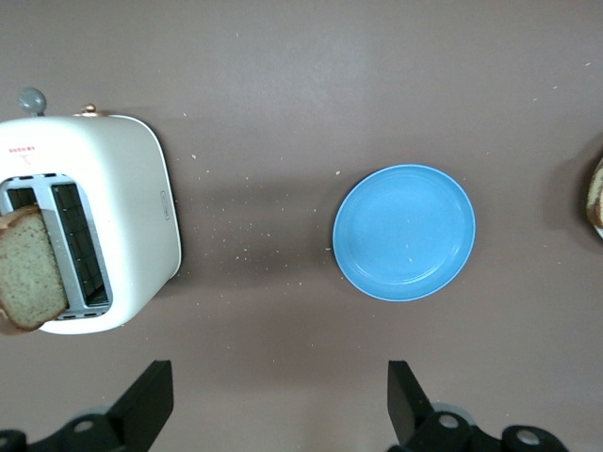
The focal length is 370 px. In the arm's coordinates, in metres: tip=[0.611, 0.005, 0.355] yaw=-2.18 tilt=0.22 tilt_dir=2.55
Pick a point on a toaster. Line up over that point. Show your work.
Toaster: pixel (113, 188)
Going straight down, the gripper lands at: (295, 196)
Offset right in the image ≈ -0.174 m
Offset up in the image ≈ 0.045 m
Image right, in the arm's axes = (cos(yaw), sin(yaw)) = (cos(-2.18), sin(-2.18)) = (-0.572, -0.820)
Image up, in the arm's axes = (-sin(yaw), cos(yaw)) = (0.820, -0.572)
Move = offset right · image right + offset up · image up = -0.174 · (-0.572, -0.820) + 0.045 · (0.820, -0.572) = (0.136, 0.117) m
New position = tip + move = (0.611, 0.005) + (0.136, 0.117) = (0.747, 0.122) m
Length of the move = √(0.136² + 0.117²) = 0.179 m
Lined up already (within 0.02 m)? 0.179 ≥ 0.02, so no
